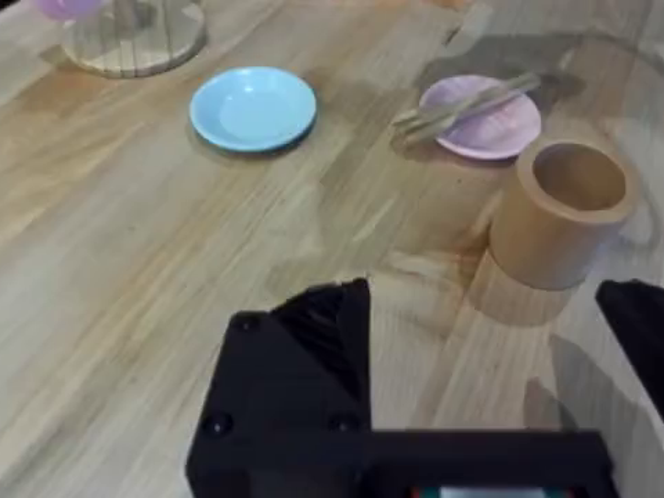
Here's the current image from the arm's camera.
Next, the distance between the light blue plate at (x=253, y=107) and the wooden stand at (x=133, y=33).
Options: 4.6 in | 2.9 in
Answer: 4.6 in
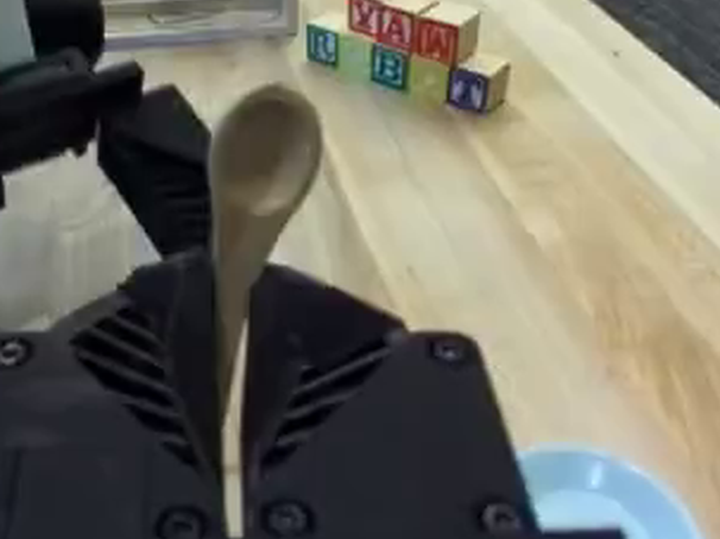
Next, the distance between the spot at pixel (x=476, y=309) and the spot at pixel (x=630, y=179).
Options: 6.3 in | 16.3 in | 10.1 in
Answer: 6.3 in
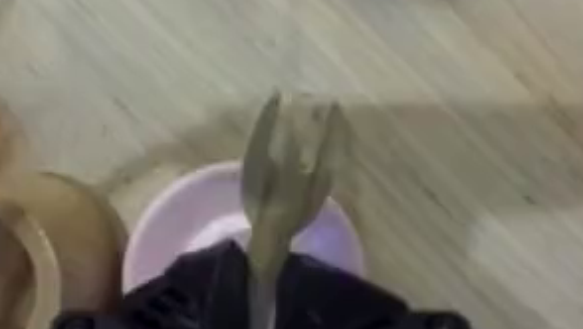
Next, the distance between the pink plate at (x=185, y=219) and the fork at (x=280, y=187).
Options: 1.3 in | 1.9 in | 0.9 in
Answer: 1.9 in
